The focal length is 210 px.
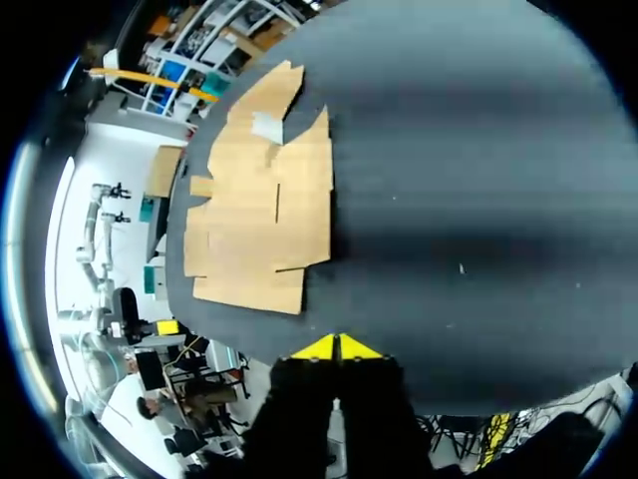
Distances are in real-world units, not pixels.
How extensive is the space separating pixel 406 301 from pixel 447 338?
0.04m

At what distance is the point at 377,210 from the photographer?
0.466 feet

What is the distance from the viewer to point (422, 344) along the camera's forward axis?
0.12 metres

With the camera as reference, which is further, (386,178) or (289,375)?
(386,178)

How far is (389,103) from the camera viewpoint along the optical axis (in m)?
0.14

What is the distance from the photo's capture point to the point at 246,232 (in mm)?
232

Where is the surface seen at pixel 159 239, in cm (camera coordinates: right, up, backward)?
(-111.0, 10.9, -98.9)

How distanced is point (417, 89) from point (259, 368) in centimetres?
186.8

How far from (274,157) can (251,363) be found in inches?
71.92

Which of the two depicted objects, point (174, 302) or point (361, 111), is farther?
point (174, 302)

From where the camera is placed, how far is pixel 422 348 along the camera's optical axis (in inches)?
4.63

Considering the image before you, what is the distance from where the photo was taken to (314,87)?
0.633 feet

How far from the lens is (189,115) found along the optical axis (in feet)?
6.99

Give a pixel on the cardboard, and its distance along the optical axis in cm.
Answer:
(260,200), 22.1 cm

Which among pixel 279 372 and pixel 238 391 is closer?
pixel 279 372

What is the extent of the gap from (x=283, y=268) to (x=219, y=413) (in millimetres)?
2673

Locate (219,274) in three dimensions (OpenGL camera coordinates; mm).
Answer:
(-165, -27, -269)

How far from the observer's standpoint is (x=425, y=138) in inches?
4.82
